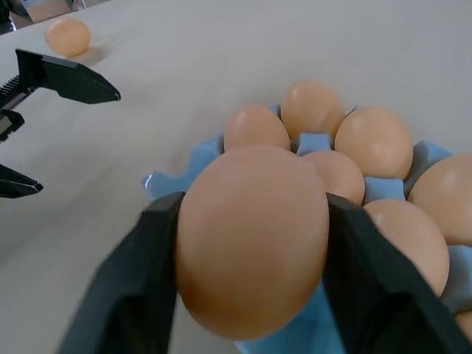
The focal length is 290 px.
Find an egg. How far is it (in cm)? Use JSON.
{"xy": [253, 225], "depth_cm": 6.9}
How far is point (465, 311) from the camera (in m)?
0.106
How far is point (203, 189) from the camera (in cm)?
7.8
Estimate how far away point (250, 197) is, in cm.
7.2
